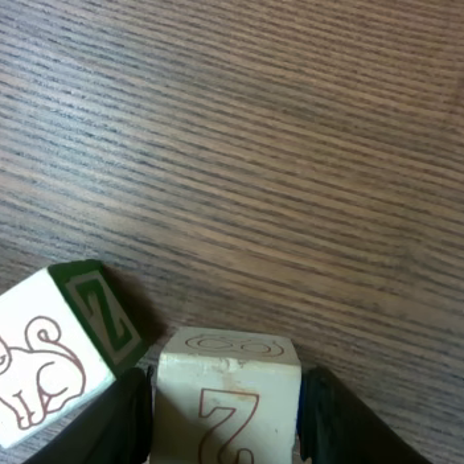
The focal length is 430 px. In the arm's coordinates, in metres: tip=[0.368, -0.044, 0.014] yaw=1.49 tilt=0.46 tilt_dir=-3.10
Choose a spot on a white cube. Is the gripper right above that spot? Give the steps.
White cube: pixel (228, 374)
Where the gripper would land: (226, 390)
Gap right in the picture ≈ 0.000 m
Gap up in the picture ≈ 0.007 m
Picture right, in the arm's axes = (cos(yaw), sin(yaw)) = (cos(1.49), sin(1.49)) = (0.081, 0.997)
Picture up, in the arm's axes = (-sin(yaw), cos(yaw)) = (-0.997, 0.081)
Move = gap right × picture right + gap up × picture up = 0.000 × (0.081, 0.997) + 0.007 × (-0.997, 0.081) = (-0.007, 0.001) m
Target = tip + move = (0.368, -0.044) + (-0.007, 0.001) = (0.361, -0.043) m
Length of the move = √((-0.007)² + 0.001²) = 0.007 m
Lined up (within 0.02 m)? 0.007 < 0.02, so yes
